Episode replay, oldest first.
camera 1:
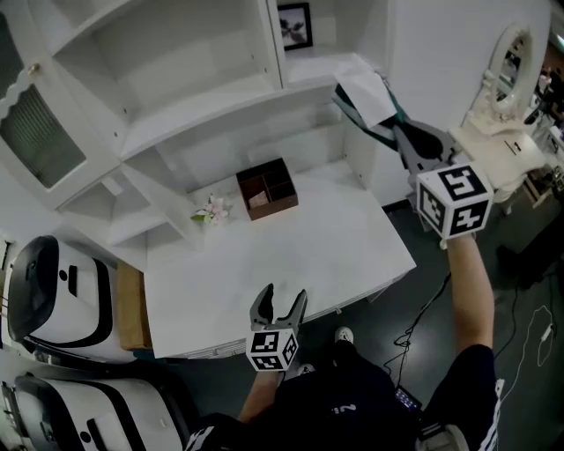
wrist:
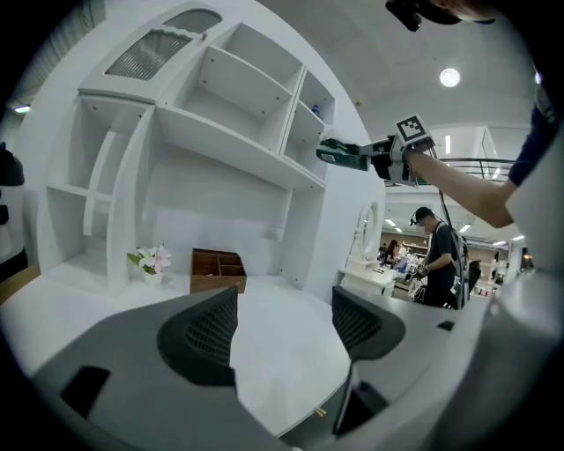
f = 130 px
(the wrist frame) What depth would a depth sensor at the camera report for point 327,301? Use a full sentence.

The camera sees point 327,301 at a depth of 120.6 cm.

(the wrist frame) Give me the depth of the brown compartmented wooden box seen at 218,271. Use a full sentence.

From the look of it, the brown compartmented wooden box seen at 218,271 is 43.9 cm from the camera.

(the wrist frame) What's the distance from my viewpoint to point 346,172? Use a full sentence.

Seen from the camera, point 346,172 lies at a depth of 110.8 cm.

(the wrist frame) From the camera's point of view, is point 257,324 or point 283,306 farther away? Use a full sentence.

Seen from the camera, of point 283,306 and point 257,324 the further one is point 283,306.

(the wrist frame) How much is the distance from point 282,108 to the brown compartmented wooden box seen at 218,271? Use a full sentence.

The distance of point 282,108 from the brown compartmented wooden box seen at 218,271 is about 72.1 cm.

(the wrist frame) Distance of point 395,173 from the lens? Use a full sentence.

The range from the camera to point 395,173 is 25.5 cm.

